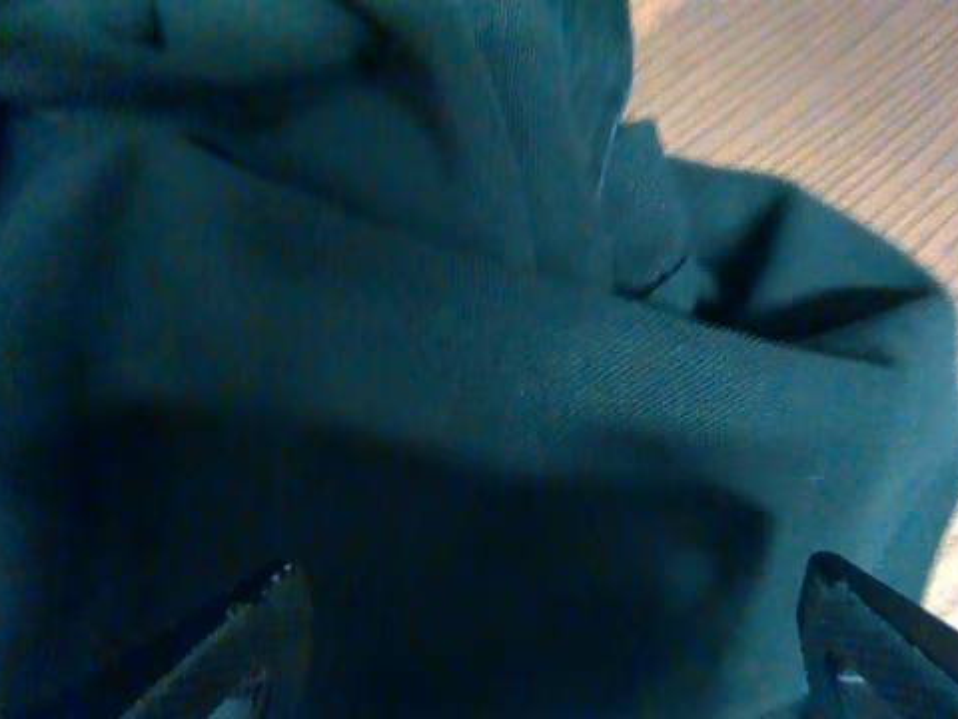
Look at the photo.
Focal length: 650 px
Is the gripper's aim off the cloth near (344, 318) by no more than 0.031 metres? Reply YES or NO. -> NO
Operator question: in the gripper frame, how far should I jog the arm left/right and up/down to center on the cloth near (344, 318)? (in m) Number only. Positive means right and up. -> [-0.030, 0.034]
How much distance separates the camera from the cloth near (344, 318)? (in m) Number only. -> 0.100
